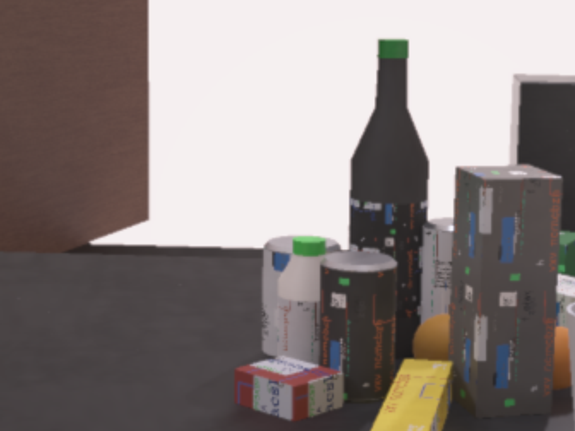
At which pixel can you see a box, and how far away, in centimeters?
(503, 289), 123.0 centimeters

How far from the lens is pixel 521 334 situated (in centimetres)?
124.0

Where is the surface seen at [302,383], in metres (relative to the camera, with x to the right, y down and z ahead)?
(0.012, 0.139, 1.234)

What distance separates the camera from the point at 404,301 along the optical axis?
1.419 meters

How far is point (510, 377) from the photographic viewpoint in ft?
4.085

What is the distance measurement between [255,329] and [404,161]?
10.16 inches

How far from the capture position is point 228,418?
124.3 cm

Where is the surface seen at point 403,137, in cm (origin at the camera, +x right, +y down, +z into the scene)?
(10.8, -7.3, 140.1)

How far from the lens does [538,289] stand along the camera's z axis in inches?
48.69

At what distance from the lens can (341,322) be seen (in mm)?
1271

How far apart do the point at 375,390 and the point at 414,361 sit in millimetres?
43

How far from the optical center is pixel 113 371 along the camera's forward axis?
1.375 m

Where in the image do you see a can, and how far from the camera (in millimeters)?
(358, 322), 1267 millimeters

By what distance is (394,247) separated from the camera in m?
1.407
